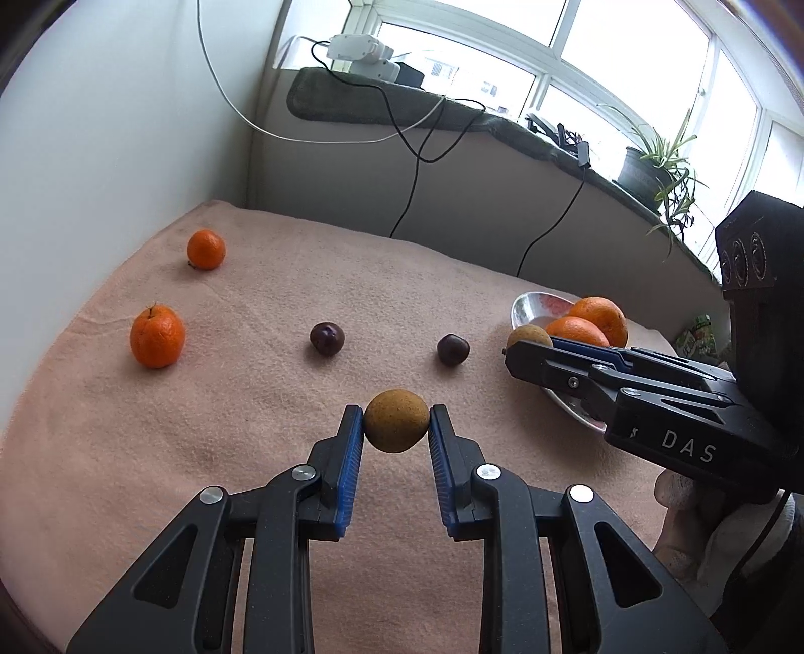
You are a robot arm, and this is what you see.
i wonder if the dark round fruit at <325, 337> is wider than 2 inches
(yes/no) No
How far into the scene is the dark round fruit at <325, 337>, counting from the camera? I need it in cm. Maybe 20.3 centimeters.
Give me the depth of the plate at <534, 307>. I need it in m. 0.295 meters or so.
